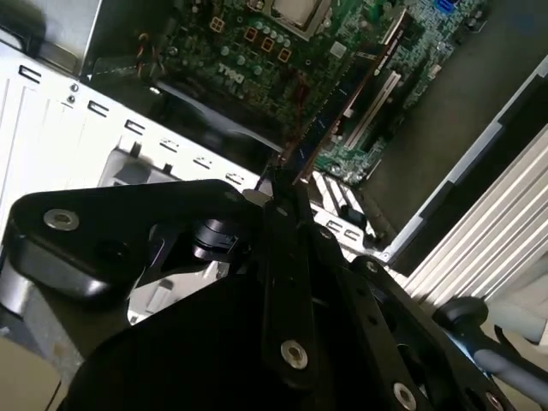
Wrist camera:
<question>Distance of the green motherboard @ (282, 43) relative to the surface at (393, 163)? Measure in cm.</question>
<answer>16</answer>
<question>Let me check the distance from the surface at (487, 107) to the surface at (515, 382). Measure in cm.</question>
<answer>39</answer>
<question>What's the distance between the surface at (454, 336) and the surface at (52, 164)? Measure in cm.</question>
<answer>58</answer>
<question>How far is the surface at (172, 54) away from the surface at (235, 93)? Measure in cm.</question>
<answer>7</answer>
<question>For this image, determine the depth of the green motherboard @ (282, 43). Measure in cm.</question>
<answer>32</answer>
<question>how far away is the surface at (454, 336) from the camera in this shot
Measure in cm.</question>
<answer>49</answer>
